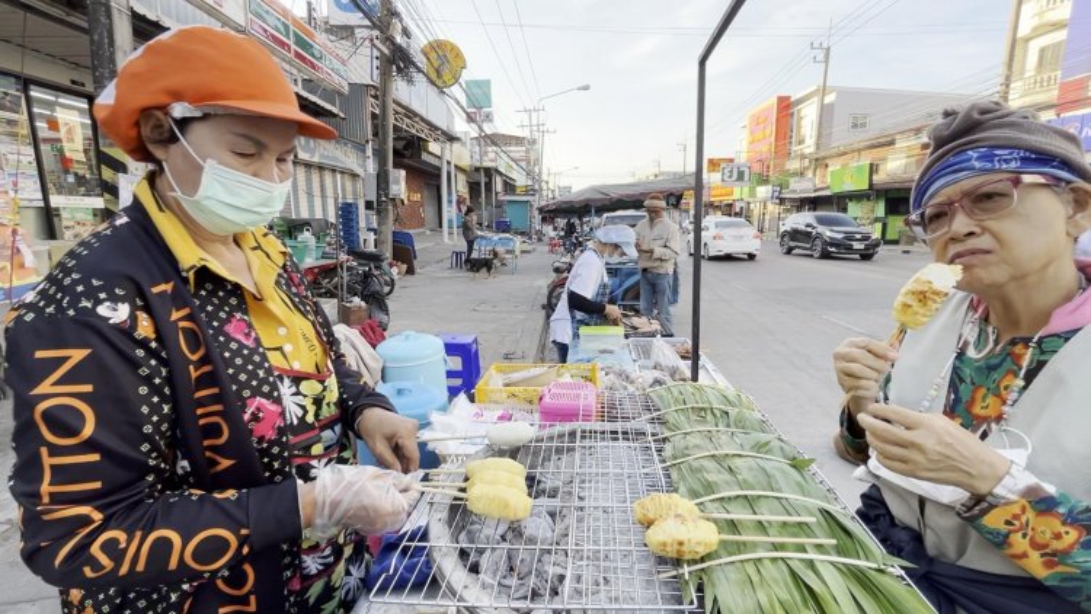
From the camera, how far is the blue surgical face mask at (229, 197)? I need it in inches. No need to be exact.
26 inches

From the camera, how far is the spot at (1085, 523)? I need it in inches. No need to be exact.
22 inches

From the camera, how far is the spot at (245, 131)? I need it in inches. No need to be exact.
26 inches

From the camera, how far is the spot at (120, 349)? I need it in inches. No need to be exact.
21 inches

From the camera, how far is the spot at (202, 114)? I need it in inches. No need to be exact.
25 inches

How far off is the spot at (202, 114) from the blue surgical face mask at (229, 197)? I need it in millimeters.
86 millimeters

